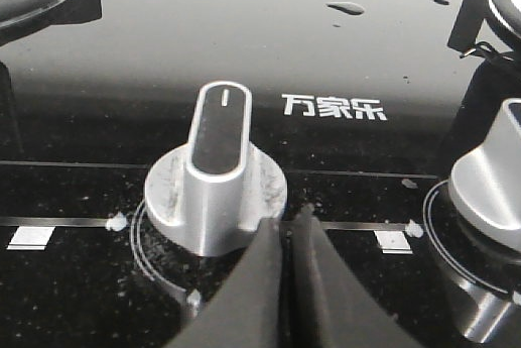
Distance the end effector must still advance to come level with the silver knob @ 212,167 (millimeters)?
I'd say 15mm.
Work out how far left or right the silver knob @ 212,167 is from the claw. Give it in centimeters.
Roughly 1.9cm to the left.
